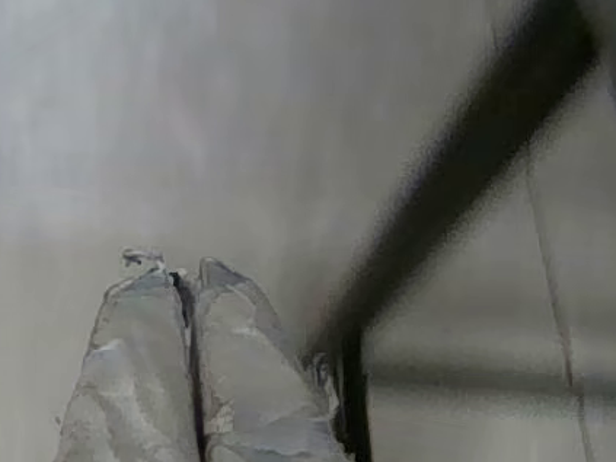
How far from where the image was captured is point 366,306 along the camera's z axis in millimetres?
548

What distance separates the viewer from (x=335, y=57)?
993mm

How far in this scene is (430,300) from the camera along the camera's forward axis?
83.9cm

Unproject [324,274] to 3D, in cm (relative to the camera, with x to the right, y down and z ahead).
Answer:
(1.0, 3.8, 83.6)

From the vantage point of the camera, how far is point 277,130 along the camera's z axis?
92.0cm

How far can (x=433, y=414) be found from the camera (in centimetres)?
76.8

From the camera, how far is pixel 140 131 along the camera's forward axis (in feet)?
2.92

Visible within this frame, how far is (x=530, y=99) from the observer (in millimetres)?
398

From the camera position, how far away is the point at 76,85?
0.91 m

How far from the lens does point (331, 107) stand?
951mm
